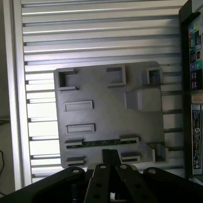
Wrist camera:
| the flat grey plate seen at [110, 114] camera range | 34 cm |
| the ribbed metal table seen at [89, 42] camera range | 35 cm |
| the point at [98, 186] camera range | 8 cm |
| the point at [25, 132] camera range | 34 cm |
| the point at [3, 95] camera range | 115 cm |
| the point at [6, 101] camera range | 115 cm |
